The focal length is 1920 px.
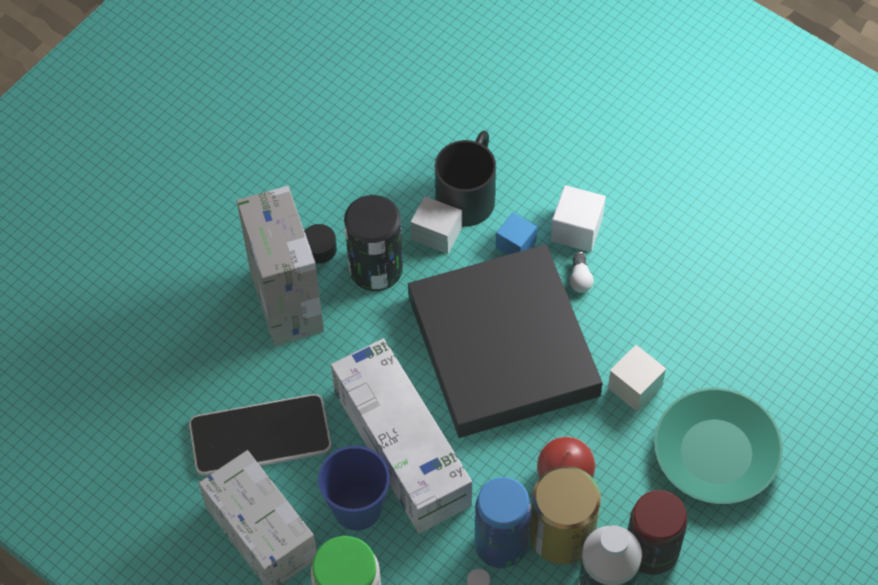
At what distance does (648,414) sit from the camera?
224.3cm

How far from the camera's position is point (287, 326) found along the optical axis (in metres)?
2.26

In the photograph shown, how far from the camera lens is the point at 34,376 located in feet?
7.47

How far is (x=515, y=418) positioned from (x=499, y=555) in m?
0.19

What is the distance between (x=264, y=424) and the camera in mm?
2233

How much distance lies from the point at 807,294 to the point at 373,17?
678mm

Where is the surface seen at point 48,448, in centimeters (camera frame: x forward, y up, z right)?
(223.0, -18.1, -45.3)

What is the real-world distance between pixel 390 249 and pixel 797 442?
0.52 metres

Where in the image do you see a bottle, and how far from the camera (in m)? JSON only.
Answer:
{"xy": [610, 558], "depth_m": 2.033}

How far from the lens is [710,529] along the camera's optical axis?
217.1 centimetres

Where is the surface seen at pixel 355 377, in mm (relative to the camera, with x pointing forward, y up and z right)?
(2192, -98, -95)

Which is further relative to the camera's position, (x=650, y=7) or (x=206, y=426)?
(x=650, y=7)

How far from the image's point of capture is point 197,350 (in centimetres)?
229.1

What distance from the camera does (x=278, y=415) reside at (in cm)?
223.8

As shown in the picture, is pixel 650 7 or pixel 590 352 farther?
pixel 650 7

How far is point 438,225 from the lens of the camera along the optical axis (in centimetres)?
232.3

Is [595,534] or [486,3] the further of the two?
[486,3]

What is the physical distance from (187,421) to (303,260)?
0.25 m
